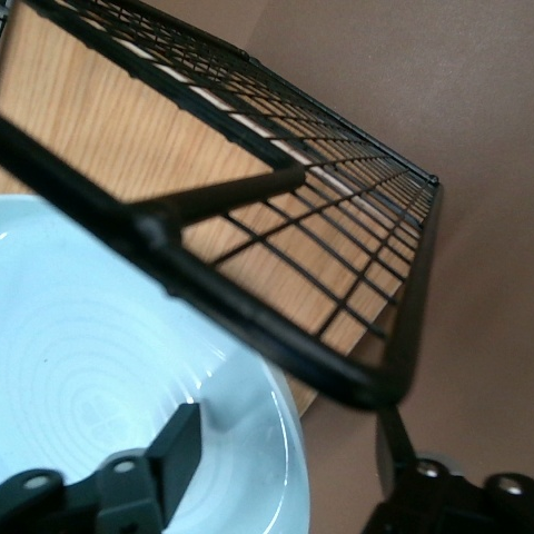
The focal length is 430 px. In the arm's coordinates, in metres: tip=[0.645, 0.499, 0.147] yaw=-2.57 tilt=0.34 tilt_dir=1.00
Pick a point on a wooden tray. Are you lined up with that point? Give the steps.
Wooden tray: pixel (95, 121)
Going straight down, the gripper lands at: (291, 425)
Gap right in the picture ≈ -0.062 m
Gap up in the picture ≈ 0.111 m
Picture right, in the arm's axes = (cos(yaw), sin(yaw)) = (cos(-2.57), sin(-2.57)) = (-0.841, -0.541)
Picture up, in the arm's axes = (-sin(yaw), cos(yaw)) = (0.541, -0.841)
Move = gap right × picture right + gap up × picture up = -0.062 × (-0.841, -0.541) + 0.111 × (0.541, -0.841) = (0.112, -0.060) m
New position = tip + move = (0.645, 0.499) + (0.112, -0.060) = (0.757, 0.439) m
Distance to move = √(0.112² + (-0.060)²) = 0.127 m
Lined up (within 0.02 m)? 0.127 ≥ 0.02, so no
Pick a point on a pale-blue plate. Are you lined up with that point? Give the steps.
Pale-blue plate: pixel (95, 368)
Going straight down, the gripper lands at: (291, 425)
Gap right in the picture ≈ -0.075 m
Gap up in the picture ≈ 0.021 m
Picture right, in the arm's axes = (cos(yaw), sin(yaw)) = (cos(-2.57), sin(-2.57)) = (-0.841, -0.541)
Picture up, in the arm's axes = (-sin(yaw), cos(yaw)) = (0.541, -0.841)
Move = gap right × picture right + gap up × picture up = -0.075 × (-0.841, -0.541) + 0.021 × (0.541, -0.841) = (0.074, 0.023) m
New position = tip + move = (0.645, 0.499) + (0.074, 0.023) = (0.719, 0.522) m
Distance to move = √(0.074² + 0.023²) = 0.077 m
Lined up (within 0.02 m)? 0.077 ≥ 0.02, so no
